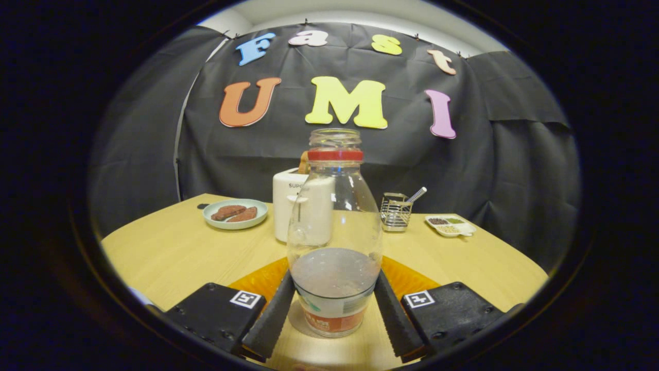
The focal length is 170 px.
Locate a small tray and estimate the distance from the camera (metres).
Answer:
[450,225], 0.442 metres

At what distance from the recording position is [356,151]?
9.1cm

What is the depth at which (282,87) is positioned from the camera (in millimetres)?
605

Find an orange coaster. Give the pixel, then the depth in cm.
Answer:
(262,281), 9.0 cm

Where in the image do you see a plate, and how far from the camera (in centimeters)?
(236,214), 43.5 centimeters

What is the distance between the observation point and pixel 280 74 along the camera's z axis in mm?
593

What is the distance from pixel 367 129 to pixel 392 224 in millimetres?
436

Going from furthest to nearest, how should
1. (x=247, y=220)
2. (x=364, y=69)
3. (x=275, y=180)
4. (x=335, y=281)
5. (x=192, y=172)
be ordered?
(x=192, y=172) > (x=364, y=69) > (x=247, y=220) > (x=275, y=180) > (x=335, y=281)

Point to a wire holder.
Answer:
(395,211)

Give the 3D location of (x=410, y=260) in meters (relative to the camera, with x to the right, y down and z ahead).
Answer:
(0.155, 0.162, 0.296)

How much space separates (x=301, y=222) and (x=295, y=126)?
0.642 metres

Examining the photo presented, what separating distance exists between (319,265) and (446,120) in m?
0.872

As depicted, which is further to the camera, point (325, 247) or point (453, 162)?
point (453, 162)

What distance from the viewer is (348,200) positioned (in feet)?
0.295

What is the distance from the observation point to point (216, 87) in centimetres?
57.8

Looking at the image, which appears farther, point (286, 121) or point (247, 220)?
point (286, 121)

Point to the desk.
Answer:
(170, 252)

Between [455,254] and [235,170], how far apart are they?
2.821 feet

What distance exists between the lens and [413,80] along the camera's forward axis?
590 millimetres

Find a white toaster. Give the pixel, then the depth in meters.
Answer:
[301, 206], 0.096 meters

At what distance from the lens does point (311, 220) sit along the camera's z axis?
9.1cm

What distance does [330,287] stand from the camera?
88 millimetres

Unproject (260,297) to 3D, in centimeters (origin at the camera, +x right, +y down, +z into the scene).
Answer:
(-3.9, 6.5, 6.6)
